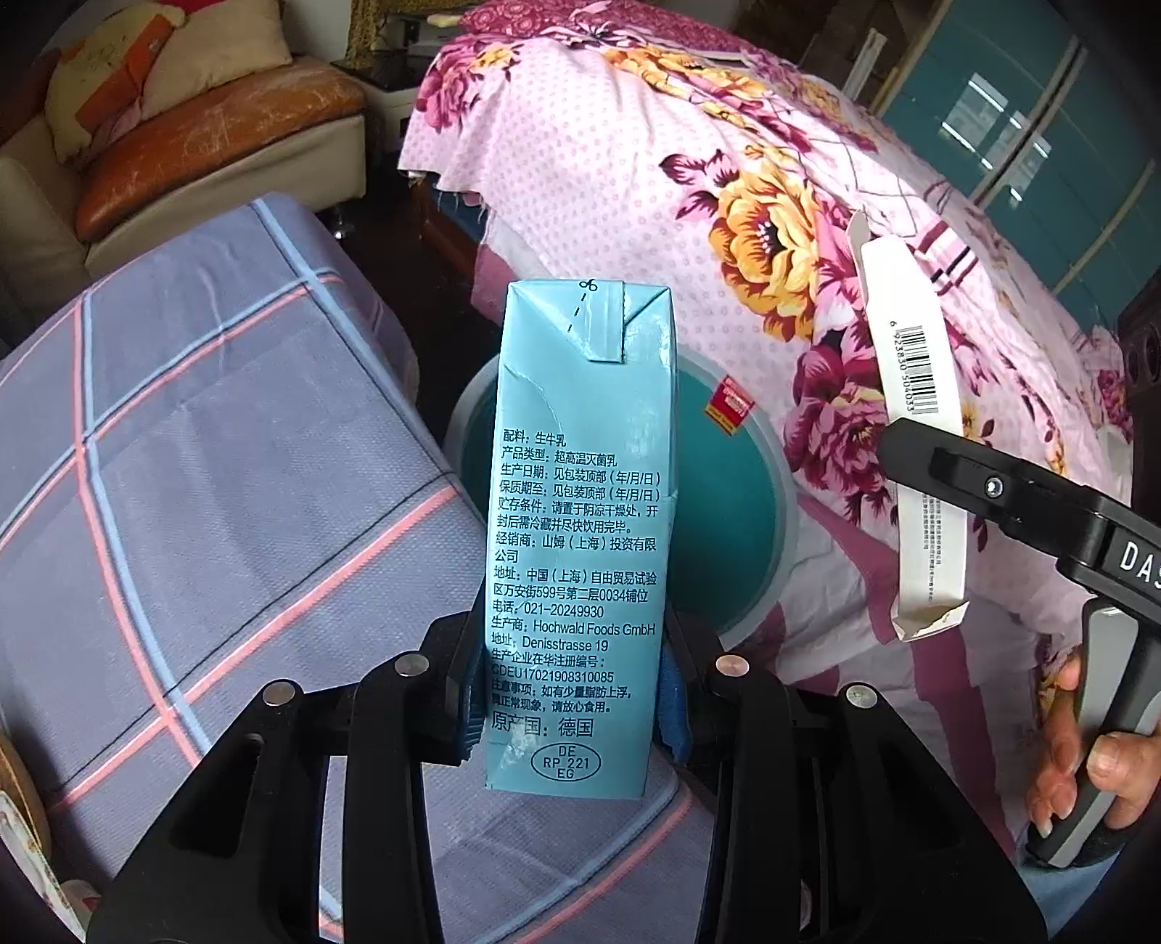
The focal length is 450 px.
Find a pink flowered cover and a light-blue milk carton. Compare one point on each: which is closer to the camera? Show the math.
Pink flowered cover: at (635, 158), depth: about 27.8 cm
Light-blue milk carton: at (582, 502), depth: about 9.0 cm
Comparison: 9.0 < 27.8
Answer: light-blue milk carton
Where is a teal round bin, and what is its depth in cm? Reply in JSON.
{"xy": [735, 522], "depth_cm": 34.2}
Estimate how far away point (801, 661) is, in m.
0.345
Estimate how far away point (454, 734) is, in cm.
6.6
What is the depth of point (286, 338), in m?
0.189
